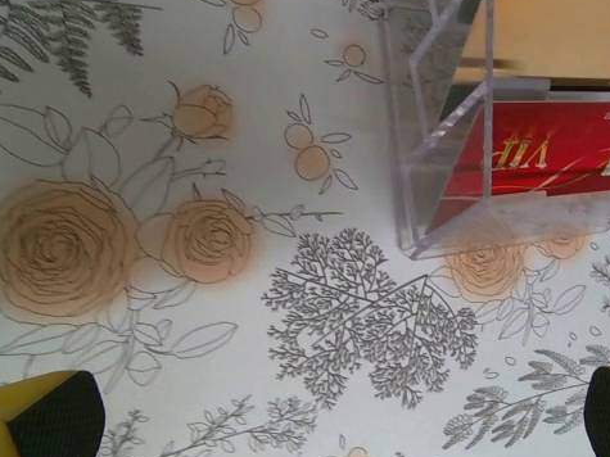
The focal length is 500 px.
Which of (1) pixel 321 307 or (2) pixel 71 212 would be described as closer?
(2) pixel 71 212

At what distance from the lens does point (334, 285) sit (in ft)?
0.563

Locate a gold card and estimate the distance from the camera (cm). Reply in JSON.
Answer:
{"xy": [573, 22], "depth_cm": 14.7}

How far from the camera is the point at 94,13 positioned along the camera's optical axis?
0.485ft

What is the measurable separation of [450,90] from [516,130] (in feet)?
0.079

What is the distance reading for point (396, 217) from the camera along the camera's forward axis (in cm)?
18.0

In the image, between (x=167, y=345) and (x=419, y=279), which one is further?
(x=419, y=279)

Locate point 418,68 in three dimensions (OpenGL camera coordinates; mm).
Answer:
(38, 53, -163)

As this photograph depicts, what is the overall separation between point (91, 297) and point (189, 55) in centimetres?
7.8

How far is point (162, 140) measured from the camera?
15.4 cm

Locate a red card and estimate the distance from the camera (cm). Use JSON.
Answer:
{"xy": [534, 150], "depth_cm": 15.9}

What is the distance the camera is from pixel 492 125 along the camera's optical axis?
145mm

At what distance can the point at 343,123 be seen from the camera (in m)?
0.173

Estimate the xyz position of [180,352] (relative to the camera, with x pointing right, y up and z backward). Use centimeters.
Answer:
(-3.7, -3.7, -15.5)

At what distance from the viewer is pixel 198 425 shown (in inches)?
6.16

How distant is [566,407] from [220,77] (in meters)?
0.190

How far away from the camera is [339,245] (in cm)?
17.3

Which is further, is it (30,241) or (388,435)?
(388,435)

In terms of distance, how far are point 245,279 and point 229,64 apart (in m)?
0.069
